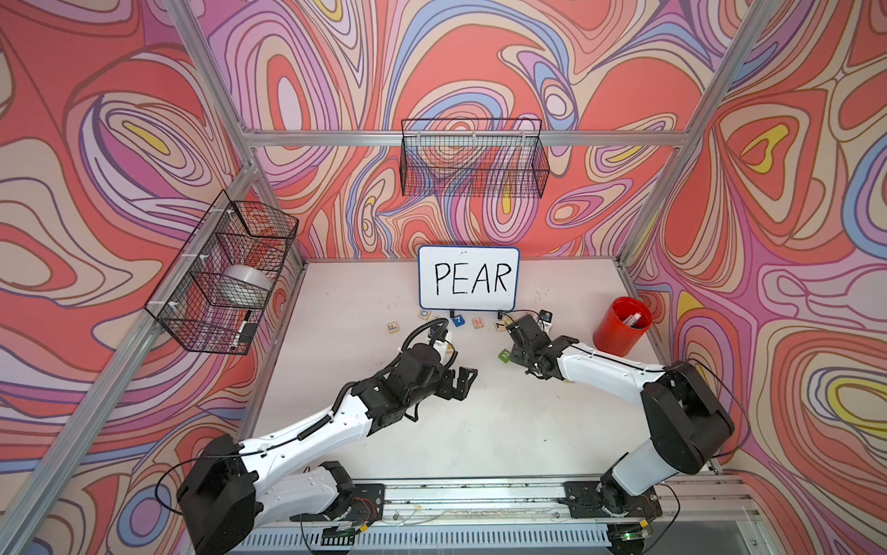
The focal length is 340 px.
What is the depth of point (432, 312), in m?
1.082
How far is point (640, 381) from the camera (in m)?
0.494
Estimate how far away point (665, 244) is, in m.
1.039
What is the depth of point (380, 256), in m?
1.256
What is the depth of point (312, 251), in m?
1.234
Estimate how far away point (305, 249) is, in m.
1.223
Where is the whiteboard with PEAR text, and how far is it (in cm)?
(461, 278), 102.6 cm
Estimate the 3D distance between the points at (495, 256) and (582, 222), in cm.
39.0
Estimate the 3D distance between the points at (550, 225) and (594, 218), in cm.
14.5
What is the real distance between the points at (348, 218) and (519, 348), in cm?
72.2
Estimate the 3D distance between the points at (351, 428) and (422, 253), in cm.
58.1
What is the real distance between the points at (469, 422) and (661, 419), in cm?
49.5
